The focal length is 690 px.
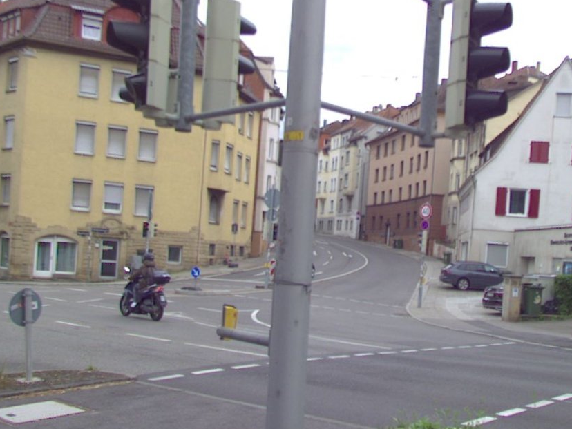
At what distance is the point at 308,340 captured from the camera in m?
12.7

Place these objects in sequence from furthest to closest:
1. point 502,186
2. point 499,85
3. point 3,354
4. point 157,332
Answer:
point 502,186
point 157,332
point 3,354
point 499,85

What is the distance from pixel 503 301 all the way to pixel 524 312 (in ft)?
4.90

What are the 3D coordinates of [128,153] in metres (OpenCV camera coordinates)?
(-9.19, -3.46, 41.22)

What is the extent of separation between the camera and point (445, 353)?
37.5 ft

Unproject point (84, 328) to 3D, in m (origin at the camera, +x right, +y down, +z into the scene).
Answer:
(-3.86, 2.14, 13.42)

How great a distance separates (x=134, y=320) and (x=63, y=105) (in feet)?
90.5

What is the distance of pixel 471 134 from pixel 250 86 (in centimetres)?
5720

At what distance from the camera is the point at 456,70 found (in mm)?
4223

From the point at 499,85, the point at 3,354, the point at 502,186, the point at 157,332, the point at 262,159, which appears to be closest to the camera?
the point at 499,85

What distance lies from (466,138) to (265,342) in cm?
5100

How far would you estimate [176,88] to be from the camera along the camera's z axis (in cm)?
446

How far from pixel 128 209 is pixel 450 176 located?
3582 centimetres

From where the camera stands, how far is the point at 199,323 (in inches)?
599

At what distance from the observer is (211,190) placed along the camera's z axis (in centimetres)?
4448

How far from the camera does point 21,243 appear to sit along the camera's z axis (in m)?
39.2

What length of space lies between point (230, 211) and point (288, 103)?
1742 inches

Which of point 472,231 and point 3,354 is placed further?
point 472,231

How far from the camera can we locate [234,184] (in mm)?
48155

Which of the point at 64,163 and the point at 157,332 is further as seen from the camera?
the point at 64,163

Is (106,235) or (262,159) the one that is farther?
(262,159)

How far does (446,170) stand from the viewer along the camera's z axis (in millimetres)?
66376

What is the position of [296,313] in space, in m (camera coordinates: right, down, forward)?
(0.33, 2.88, 20.50)
